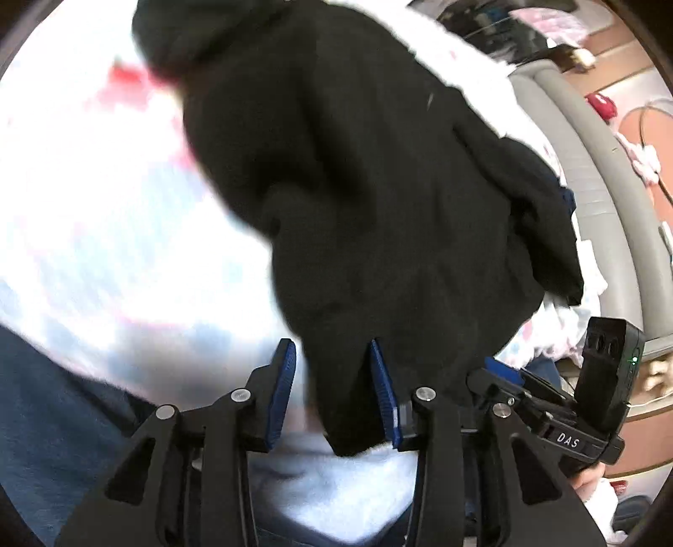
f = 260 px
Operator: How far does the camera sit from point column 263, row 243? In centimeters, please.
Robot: 14cm.
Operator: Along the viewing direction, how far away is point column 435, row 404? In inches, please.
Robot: 3in.
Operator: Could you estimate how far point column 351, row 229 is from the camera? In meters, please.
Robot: 0.14m.
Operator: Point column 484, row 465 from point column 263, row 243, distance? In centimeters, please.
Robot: 14cm.
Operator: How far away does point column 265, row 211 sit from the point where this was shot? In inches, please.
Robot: 5in.
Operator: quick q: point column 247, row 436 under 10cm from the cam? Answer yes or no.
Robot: Yes.
